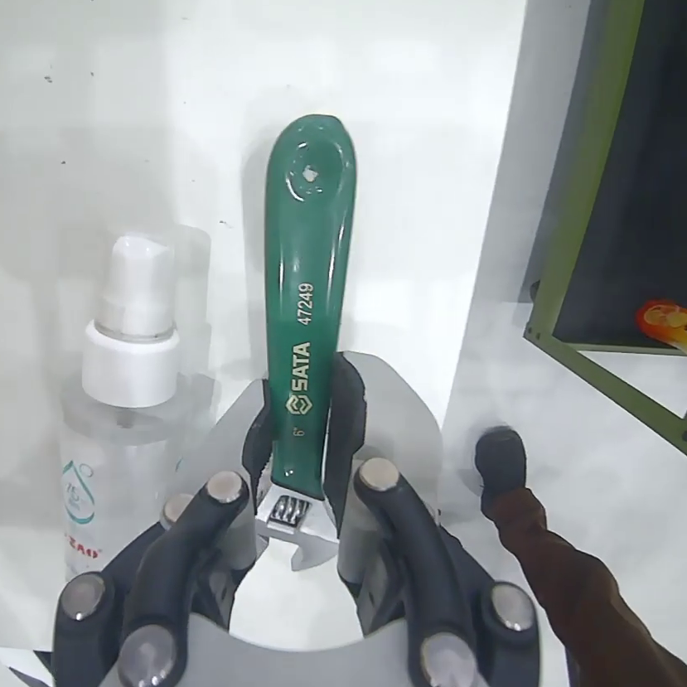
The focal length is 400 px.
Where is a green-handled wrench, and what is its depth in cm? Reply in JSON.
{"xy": [312, 157], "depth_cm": 9.7}
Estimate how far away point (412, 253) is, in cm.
12.1
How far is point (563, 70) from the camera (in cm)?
57.1
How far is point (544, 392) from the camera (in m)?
0.84
